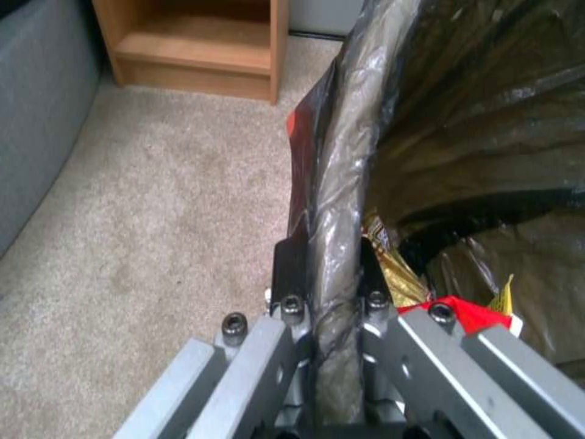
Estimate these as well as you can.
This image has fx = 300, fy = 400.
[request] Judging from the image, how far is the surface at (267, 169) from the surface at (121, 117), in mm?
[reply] About 343 millimetres
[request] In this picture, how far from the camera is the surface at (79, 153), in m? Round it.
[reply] About 0.59 metres
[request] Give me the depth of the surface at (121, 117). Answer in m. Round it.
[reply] About 0.66 metres
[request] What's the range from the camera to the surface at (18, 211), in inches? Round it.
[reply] About 19 inches
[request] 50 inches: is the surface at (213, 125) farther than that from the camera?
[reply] No
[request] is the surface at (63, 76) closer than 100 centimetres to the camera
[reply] Yes
